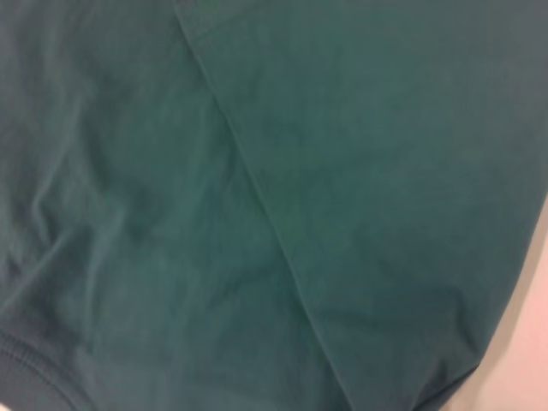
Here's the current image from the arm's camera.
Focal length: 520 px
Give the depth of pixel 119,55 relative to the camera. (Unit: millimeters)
approximately 246mm

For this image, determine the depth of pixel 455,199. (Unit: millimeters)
approximately 211mm

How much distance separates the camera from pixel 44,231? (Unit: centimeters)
approximately 23.6cm

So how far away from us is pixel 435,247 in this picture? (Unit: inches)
approximately 8.3in

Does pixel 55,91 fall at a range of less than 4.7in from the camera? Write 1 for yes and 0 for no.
0

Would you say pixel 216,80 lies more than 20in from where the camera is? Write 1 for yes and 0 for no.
0

